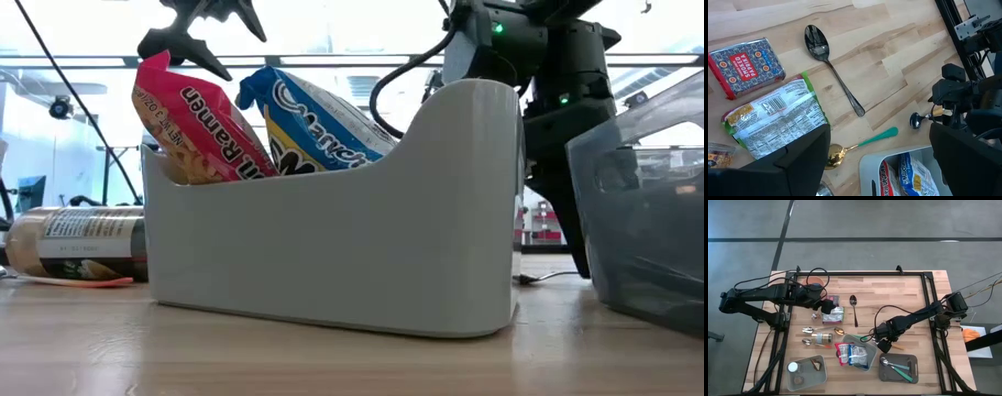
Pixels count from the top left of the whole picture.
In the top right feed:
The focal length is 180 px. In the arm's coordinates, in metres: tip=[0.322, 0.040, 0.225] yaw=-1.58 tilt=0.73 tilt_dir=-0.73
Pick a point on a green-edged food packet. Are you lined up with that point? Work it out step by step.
Green-edged food packet: pixel (773, 120)
Going straight down, the gripper lands at: (803, 131)
Gap right in the image ≈ -0.050 m
Gap up in the image ≈ 0.016 m
Image right, in the arm's axes = (cos(yaw), sin(yaw)) = (cos(-1.58), sin(-1.58)) = (-0.009, -1.000)
Image up, in the arm's axes = (-sin(yaw), cos(yaw)) = (1.000, -0.009)
Move = gap right × image right + gap up × image up = -0.050 × (-0.009, -1.000) + 0.016 × (1.000, -0.009) = (0.016, 0.050) m
New position = tip + move = (0.322, 0.040) + (0.016, 0.050) = (0.338, 0.090) m
Length of the move = √(0.016² + 0.050²) = 0.052 m
Lined up (within 0.02 m)? 0.052 ≥ 0.02, so no
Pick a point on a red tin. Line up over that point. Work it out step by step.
Red tin: pixel (743, 65)
Going straight down, the gripper lands at: (803, 131)
Gap right in the image ≈ -0.095 m
Gap up in the image ≈ 0.089 m
Image right, in the arm's axes = (cos(yaw), sin(yaw)) = (cos(-1.58), sin(-1.58)) = (-0.009, -1.000)
Image up, in the arm's axes = (-sin(yaw), cos(yaw)) = (1.000, -0.009)
Move = gap right × image right + gap up × image up = -0.095 × (-0.009, -1.000) + 0.089 × (1.000, -0.009) = (0.090, 0.094) m
New position = tip + move = (0.322, 0.040) + (0.090, 0.094) = (0.412, 0.134) m
Length of the move = √(0.090² + 0.094²) = 0.130 m
Lined up before the move (within 0.02 m)? 0.130 ≥ 0.02, so no
